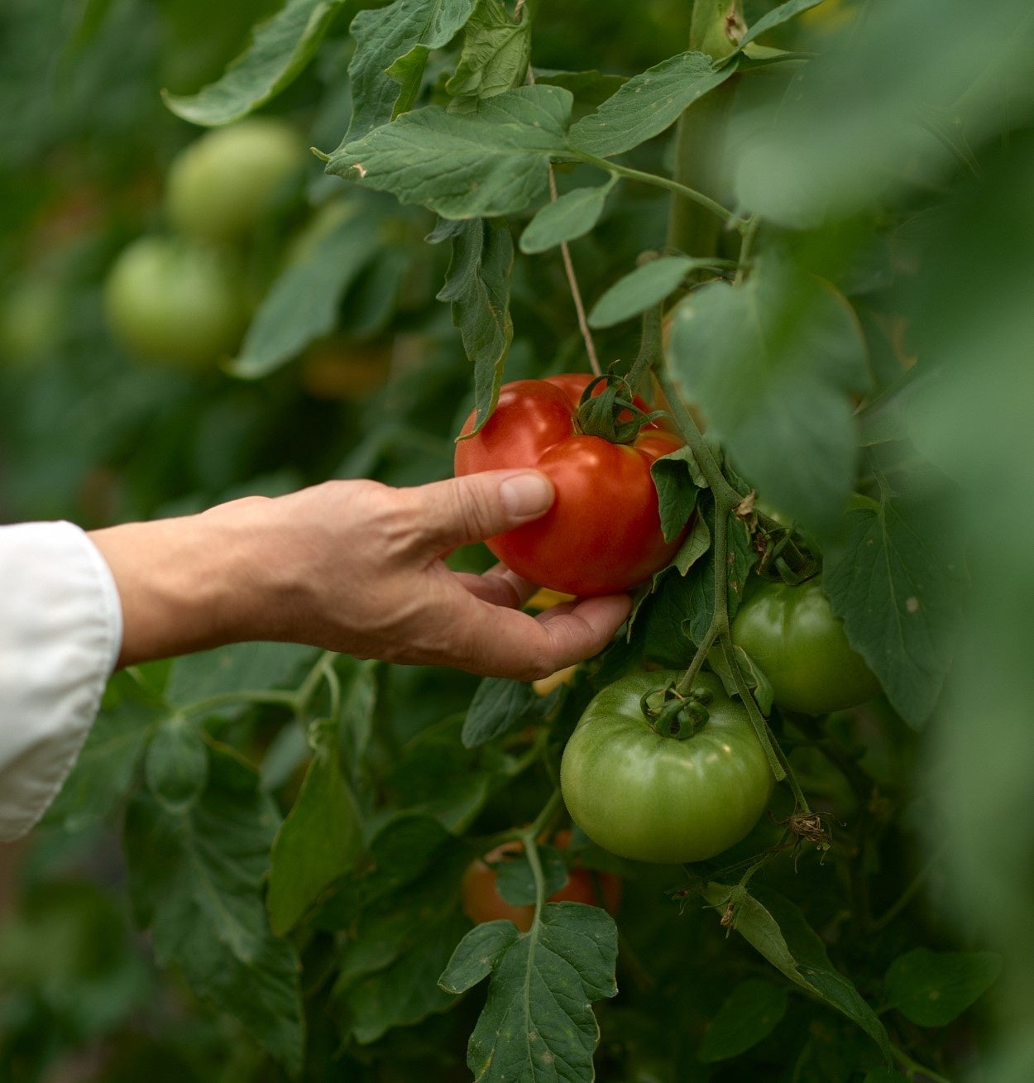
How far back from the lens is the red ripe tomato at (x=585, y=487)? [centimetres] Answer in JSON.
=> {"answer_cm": 58.7}
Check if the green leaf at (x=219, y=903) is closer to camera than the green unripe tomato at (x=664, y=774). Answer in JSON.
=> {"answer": false}
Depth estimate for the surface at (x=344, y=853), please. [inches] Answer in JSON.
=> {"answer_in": 28.4}
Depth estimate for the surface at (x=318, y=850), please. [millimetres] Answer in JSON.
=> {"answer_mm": 705}
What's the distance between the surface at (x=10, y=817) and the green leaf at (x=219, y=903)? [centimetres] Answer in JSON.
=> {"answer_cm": 13.9}
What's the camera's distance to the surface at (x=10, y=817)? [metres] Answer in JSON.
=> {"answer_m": 0.630}
